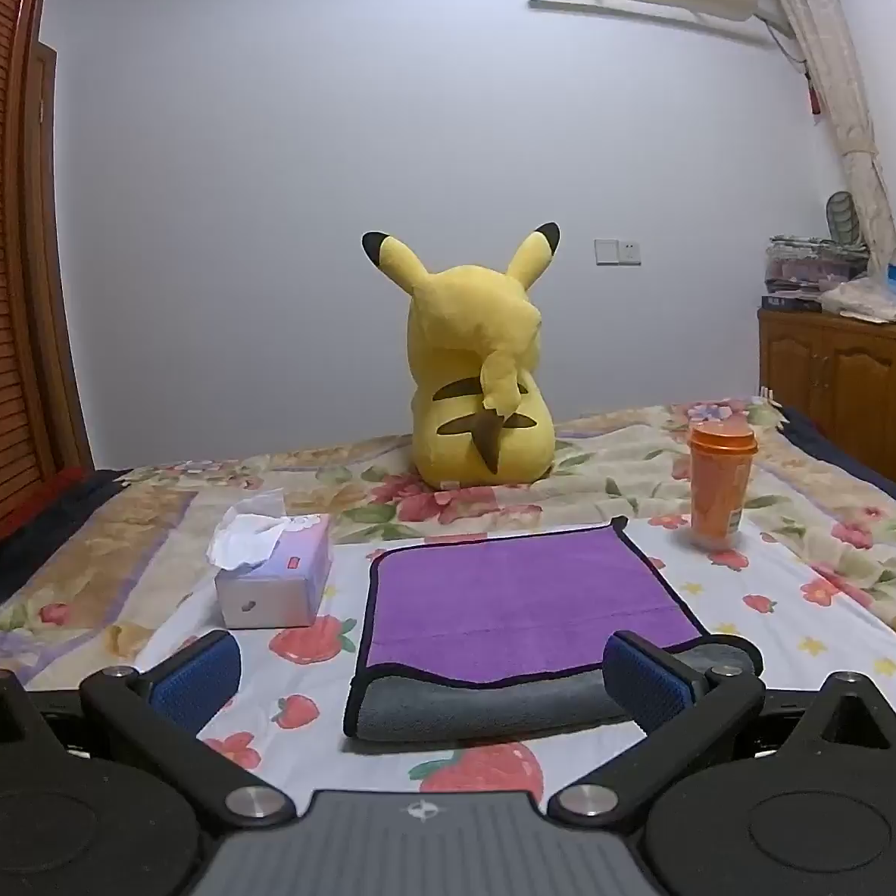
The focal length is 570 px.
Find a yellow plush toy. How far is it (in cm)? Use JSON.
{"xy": [481, 420], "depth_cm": 83.0}
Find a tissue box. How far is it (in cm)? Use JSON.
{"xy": [279, 591], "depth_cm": 50.2}
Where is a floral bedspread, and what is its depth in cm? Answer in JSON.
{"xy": [94, 604], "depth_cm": 57.4}
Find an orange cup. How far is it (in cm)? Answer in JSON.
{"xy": [721, 448], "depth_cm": 53.9}
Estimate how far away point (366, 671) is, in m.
0.374
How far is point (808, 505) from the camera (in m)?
0.703
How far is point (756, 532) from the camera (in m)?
0.612
